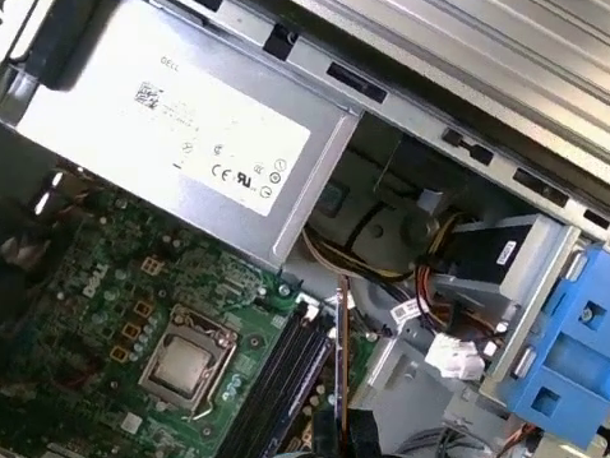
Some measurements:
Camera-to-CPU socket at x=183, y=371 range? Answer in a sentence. From the lens, the CPU socket at x=183, y=371 is about 14.2 inches away.
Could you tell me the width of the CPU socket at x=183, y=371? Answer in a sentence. The width across the CPU socket at x=183, y=371 works out to 2.0 inches.
